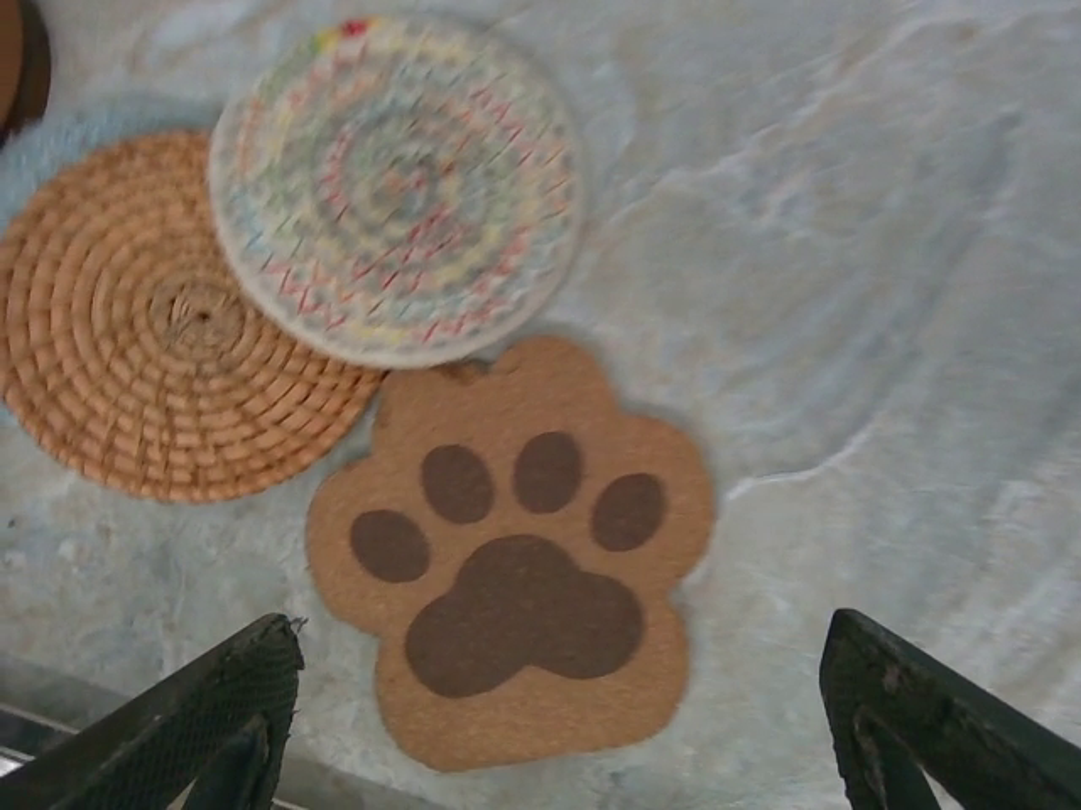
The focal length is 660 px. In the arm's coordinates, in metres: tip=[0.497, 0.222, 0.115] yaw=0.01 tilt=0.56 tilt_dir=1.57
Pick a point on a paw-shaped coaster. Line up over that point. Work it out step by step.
Paw-shaped coaster: at (516, 559)
Spot straight below the gripper: (558, 562)
Gap right in the image ≈ -0.012 m
Gap up in the image ≈ 0.001 m
Image right, in the arm's axes = (cos(yaw), sin(yaw)) = (cos(0.01), sin(0.01)) = (1.000, 0.010)
Image up, in the arm's axes = (-sin(yaw), cos(yaw)) = (-0.010, 1.000)
Move = gap right × image right + gap up × image up = -0.012 × (1.000, 0.010) + 0.001 × (-0.010, 1.000) = (-0.012, 0.001) m
New position = tip + move = (0.497, 0.222) + (-0.012, 0.001) = (0.485, 0.223) m
Distance to move = √((-0.012)² + 0.001²) = 0.012 m
Lined up to begin with (within 0.02 m)? 0.012 < 0.02, so yes
